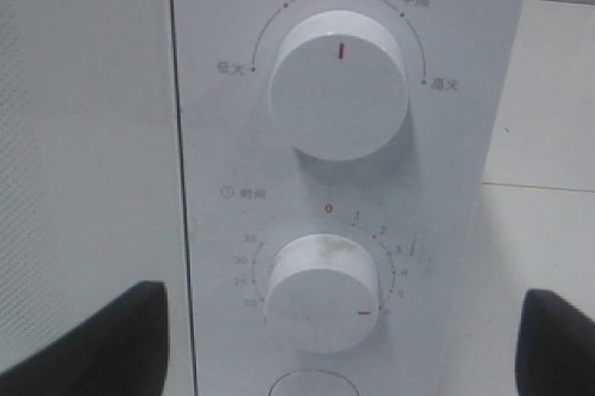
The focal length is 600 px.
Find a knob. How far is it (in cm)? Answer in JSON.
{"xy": [321, 302], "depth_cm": 18.9}
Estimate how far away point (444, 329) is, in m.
0.217
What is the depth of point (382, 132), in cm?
16.1
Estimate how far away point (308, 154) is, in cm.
18.2
